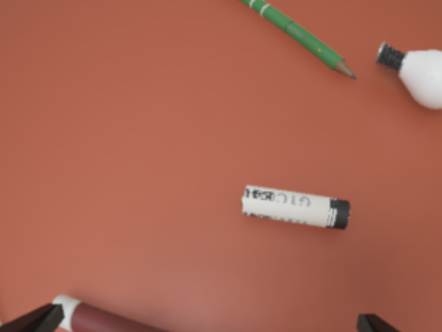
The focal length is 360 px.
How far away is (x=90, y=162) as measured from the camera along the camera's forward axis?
7.85 inches

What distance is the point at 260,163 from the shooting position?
190 millimetres

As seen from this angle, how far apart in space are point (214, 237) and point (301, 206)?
0.045 metres

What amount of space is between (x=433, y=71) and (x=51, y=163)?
229 millimetres

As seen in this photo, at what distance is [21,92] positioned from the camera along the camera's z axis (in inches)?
9.35

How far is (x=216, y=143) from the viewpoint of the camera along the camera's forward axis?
198 millimetres

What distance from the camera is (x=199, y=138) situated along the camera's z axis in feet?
0.660

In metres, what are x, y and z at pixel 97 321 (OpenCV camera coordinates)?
(-0.054, 0.066, 0.140)

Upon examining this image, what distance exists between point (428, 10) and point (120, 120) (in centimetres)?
26.5

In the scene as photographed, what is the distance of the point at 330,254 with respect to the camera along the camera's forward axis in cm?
16.2

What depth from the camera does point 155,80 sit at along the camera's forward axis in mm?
227

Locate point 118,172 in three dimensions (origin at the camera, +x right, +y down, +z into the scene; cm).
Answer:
(-5.7, 0.3, 19.4)

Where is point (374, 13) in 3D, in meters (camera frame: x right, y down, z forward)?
(0.120, -0.125, 0.253)

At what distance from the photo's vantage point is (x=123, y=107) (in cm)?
21.8

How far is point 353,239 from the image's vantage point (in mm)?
165
